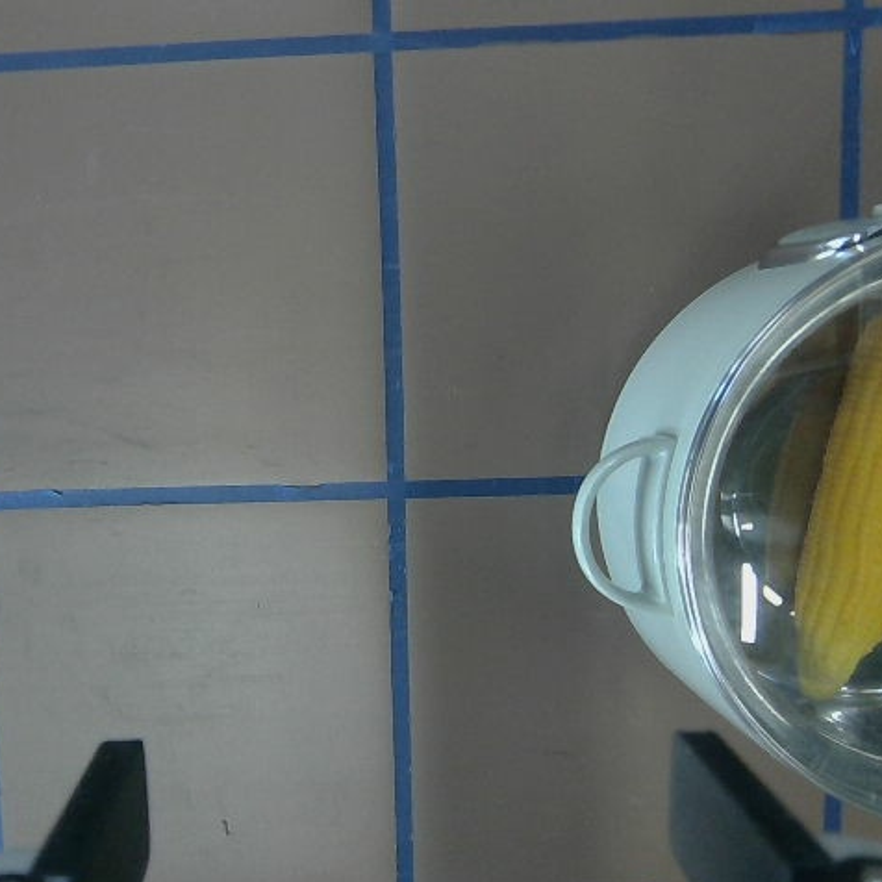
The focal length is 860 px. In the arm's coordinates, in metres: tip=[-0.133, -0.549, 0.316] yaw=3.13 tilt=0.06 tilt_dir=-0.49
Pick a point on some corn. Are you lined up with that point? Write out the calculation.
Corn: pixel (862, 545)
Going straight down, the gripper lands at: (389, 507)
Gap right in the image ≈ 0.207 m
Gap up in the image ≈ -0.005 m
Image right, in the arm's axes = (cos(yaw), sin(yaw)) = (cos(3.13), sin(3.13)) = (-1.000, 0.012)
Image up, in the arm's axes = (-sin(yaw), cos(yaw)) = (-0.012, -1.000)
Move = gap right × image right + gap up × image up = 0.207 × (-1.000, 0.012) + (-0.005) × (-0.012, -1.000) = (-0.207, 0.007) m
Target = tip + move = (-0.133, -0.549) + (-0.207, 0.007) = (-0.340, -0.542) m
Length of the move = √((-0.207)² + 0.007²) = 0.207 m
Lined up (within 0.02 m)? 0.207 ≥ 0.02, so no
